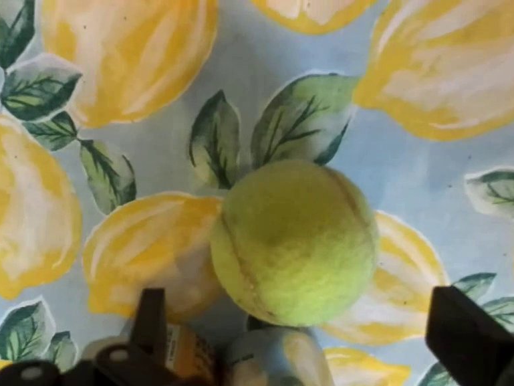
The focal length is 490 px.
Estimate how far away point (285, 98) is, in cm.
20.5
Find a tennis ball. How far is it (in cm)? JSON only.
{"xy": [295, 228], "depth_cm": 16.4}
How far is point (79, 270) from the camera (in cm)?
24.9
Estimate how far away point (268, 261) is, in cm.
16.5
